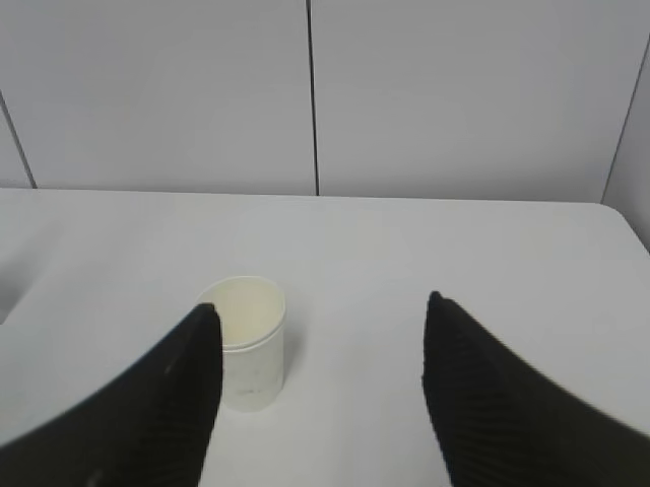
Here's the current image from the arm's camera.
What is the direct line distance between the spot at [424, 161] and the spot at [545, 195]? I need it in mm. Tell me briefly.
About 175mm apart.
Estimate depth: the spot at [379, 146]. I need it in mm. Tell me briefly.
Depth: 648mm.
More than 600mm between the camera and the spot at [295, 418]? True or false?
false
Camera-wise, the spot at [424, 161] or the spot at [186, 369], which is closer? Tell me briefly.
The spot at [186, 369], by the look of it.
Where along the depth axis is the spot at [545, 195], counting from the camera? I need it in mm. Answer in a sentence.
It's 679mm away.
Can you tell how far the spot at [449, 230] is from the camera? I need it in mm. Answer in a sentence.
It's about 604mm away.
